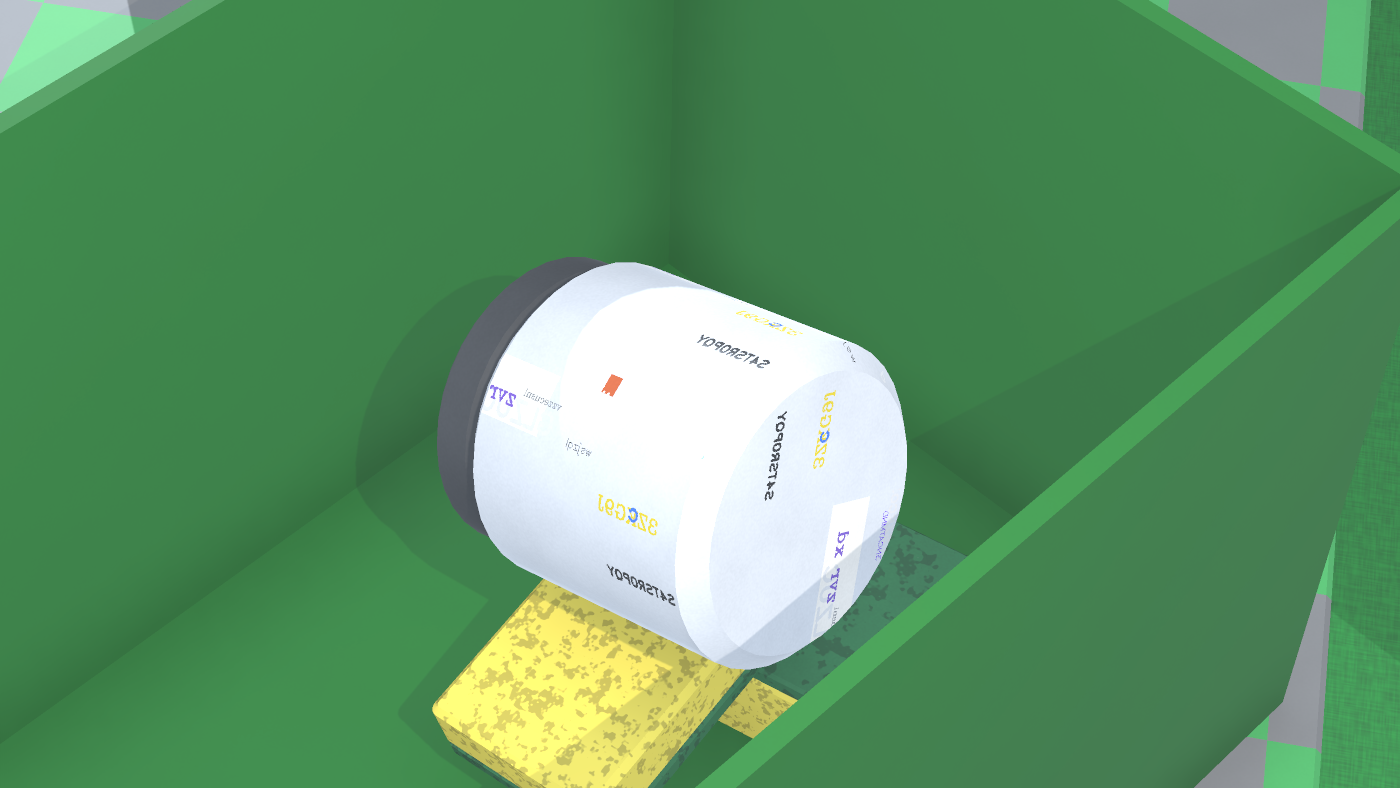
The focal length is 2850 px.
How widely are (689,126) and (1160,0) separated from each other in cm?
24.1

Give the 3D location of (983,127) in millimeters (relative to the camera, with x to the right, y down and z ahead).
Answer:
(79, -75, 796)

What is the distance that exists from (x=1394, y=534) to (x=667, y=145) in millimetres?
1045

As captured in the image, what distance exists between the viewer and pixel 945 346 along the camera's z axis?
2.852 ft

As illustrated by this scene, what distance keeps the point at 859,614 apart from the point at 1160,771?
0.096m

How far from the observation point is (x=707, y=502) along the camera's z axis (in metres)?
0.699

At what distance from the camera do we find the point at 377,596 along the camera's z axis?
0.868 meters

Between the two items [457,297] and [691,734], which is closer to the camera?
[691,734]

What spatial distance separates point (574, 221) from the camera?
0.903 meters

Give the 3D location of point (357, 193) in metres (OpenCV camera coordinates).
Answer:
(-0.097, -0.057, 0.808)

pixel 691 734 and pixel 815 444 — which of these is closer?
pixel 815 444

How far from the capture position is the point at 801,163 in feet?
2.859

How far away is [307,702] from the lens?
84.2 centimetres

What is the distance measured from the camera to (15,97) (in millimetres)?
1012

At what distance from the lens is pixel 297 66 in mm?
756

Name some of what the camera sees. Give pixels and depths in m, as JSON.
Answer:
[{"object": "jar", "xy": [675, 455], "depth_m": 0.703}]

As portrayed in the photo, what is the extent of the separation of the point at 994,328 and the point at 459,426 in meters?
0.179

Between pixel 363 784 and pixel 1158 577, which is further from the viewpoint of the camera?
pixel 363 784
